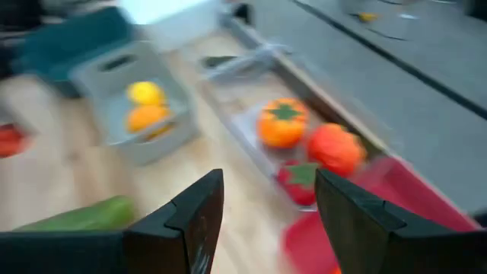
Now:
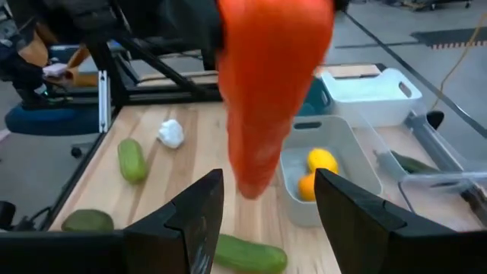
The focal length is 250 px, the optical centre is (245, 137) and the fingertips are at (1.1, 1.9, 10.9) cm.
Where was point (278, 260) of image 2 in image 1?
[120, 209]
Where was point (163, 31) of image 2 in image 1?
out of view
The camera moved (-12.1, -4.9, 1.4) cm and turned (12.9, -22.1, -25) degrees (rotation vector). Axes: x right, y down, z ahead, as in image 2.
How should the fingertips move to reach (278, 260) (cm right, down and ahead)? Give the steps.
Same point in image 1: (120, 209)
Lens distortion: small
Without the rotation = (120, 209) rotated by (-12.9, 22.1, 25) degrees = (190, 222)
Disparity in x = 190 − 278 = -88 px
Pixels from centre = 190 − 245 = -55 px
Depth = (focal length × move right − pixels from centre × move ahead) ÷ disparity = (250 × (-12.1) − (-55) × 1.4) ÷ (-88) = (-3025 − (-77)) ÷ (-88) = -2948 ÷ (-88) = 33.5 cm
Right of the camera ≈ 4.3 cm
Down from the camera ≈ 16.6 cm
Offset = (right, down, depth) − fingertips = (4.3, 16.6, 33.5) − (1.1, 1.9, 10.9) = (3.2, 14.7, 22.6) cm
Between the fingers? no
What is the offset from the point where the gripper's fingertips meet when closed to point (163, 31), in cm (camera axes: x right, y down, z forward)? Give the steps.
Same point in image 1: out of view, so can't triangulate
Estimated depth ≈ 12.9 cm
Right of the camera = (x − centre x) × depth ÷ focal length = (163 − 245) × 12.9 ÷ 250 = -4.2 cm
Down from the camera = (y − centre y) × depth ÷ focal length = (31 − 137) × 12.9 ÷ 250 = -5.5 cm
Offset = (right, down, depth) − fingertips = (-4.2, -5.5, 12.9) − (1.1, 1.9, 10.9) = (-5.3, -7.4, 2.0) cm
Between the fingers? no
